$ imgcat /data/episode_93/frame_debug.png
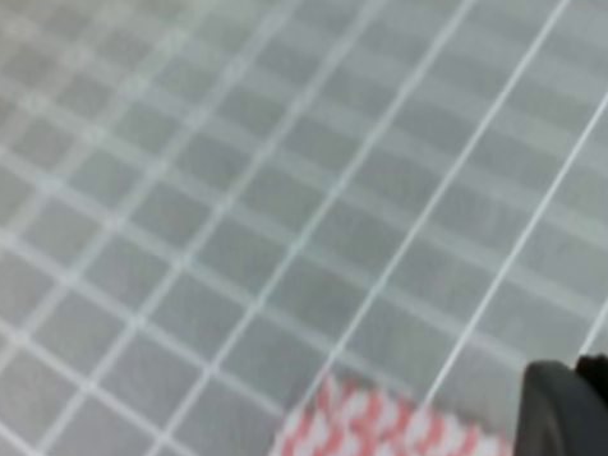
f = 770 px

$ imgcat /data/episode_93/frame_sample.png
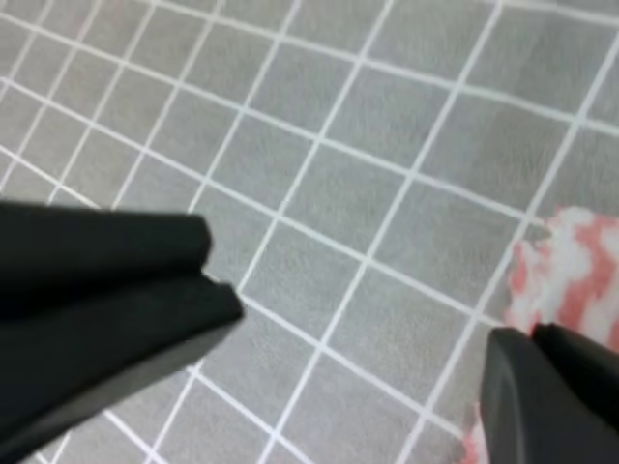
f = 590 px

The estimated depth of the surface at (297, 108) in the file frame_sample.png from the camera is 10.1 in.
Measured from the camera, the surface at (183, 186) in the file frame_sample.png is 11.0 in away.
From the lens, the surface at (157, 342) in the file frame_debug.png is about 14.7 in away.
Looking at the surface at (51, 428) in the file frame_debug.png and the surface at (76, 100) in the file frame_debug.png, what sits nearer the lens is the surface at (51, 428) in the file frame_debug.png.
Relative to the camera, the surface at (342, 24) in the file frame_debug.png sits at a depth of 18.0 in.
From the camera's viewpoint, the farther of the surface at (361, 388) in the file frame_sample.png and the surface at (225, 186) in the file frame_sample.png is the surface at (225, 186) in the file frame_sample.png.
